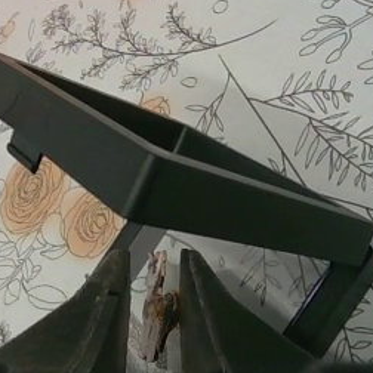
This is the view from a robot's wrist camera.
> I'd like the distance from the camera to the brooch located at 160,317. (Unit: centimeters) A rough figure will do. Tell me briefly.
The brooch located at 160,317 appears at a camera distance of 15 cm.
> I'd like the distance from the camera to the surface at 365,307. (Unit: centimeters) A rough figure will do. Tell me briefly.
The surface at 365,307 appears at a camera distance of 13 cm.
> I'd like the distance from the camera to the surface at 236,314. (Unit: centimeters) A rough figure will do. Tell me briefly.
The surface at 236,314 appears at a camera distance of 10 cm.
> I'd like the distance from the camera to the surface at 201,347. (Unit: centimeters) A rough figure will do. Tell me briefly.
The surface at 201,347 appears at a camera distance of 9 cm.
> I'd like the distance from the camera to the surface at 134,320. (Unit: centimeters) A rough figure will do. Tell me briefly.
The surface at 134,320 appears at a camera distance of 17 cm.
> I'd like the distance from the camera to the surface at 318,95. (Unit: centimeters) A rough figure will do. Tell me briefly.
The surface at 318,95 appears at a camera distance of 17 cm.
